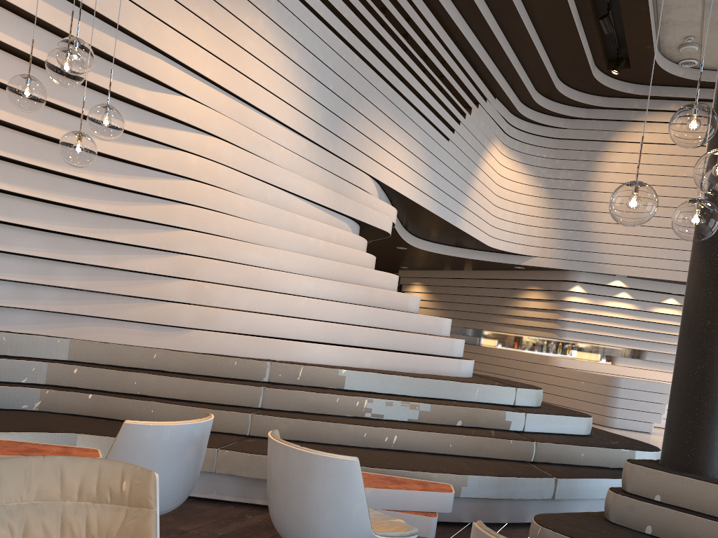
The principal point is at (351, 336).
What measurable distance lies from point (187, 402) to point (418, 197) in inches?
180

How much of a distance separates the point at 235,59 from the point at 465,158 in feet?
17.4

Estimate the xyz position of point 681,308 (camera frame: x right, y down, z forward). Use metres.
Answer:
(6.07, -0.50, 11.40)

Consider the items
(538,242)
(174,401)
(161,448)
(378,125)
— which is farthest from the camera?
(538,242)

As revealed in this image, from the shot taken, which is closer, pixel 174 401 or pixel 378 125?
pixel 174 401

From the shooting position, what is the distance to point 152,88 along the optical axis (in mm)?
4099

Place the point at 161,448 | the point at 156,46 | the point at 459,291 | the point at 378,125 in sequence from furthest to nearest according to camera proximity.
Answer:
1. the point at 459,291
2. the point at 378,125
3. the point at 156,46
4. the point at 161,448

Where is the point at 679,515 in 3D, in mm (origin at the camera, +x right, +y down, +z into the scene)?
(1745, 959, 3288)

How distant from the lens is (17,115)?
3574 millimetres

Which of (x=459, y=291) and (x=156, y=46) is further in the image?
(x=459, y=291)

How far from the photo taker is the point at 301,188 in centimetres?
555

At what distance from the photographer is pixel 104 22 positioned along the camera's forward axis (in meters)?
3.69

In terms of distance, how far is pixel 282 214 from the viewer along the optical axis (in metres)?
5.26

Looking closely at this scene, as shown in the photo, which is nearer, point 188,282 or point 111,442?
point 111,442

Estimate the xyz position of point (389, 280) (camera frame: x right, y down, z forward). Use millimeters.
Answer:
(362, -532, 5945)

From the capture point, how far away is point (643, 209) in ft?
7.34

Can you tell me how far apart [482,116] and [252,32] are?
5778 mm

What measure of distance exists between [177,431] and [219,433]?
1728 mm

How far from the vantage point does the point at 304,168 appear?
18.5ft

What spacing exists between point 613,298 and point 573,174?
2.41 meters

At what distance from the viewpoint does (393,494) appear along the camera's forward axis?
3.57 metres

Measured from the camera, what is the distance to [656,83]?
10.5 metres

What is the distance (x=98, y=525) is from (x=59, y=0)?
119 inches
